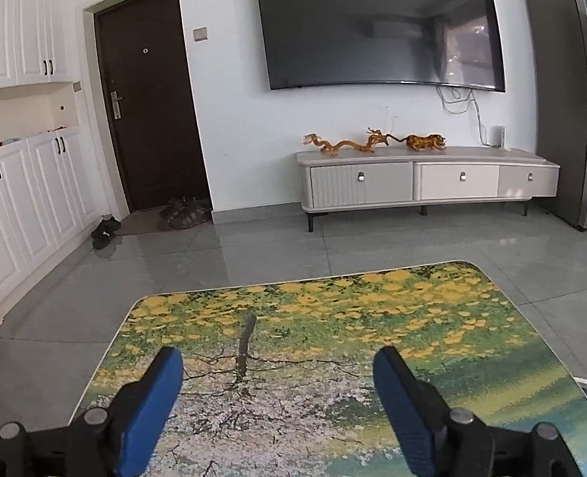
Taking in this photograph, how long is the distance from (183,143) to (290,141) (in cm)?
104.7

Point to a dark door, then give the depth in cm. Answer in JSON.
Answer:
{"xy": [145, 109], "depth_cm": 236.0}

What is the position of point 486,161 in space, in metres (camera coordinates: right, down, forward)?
(1.169, -0.483, 1.678)

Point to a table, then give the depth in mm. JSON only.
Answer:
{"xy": [389, 309], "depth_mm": 428}

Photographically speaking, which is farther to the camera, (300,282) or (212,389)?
(300,282)

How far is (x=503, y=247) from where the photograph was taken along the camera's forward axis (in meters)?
1.48

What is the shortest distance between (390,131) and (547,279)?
1251 millimetres

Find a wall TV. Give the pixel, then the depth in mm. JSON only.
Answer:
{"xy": [378, 24], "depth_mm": 1576}

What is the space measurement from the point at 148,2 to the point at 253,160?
178.6cm

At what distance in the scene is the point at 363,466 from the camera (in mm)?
225

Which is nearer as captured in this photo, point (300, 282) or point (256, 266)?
point (300, 282)

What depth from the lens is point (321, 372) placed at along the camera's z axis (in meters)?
0.34

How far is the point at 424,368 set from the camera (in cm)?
32.1

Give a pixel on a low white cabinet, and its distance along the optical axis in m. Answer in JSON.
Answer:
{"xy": [425, 177], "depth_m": 1.720}

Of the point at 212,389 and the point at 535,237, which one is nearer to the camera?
the point at 212,389

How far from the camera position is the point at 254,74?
175.9 cm

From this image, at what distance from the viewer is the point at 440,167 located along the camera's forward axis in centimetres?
169.5

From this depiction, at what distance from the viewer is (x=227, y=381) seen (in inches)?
13.25

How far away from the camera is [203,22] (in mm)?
1623

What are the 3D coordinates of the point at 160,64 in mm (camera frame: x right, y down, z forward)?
(-1052, -1442, 2216)

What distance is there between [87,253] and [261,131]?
149.9cm
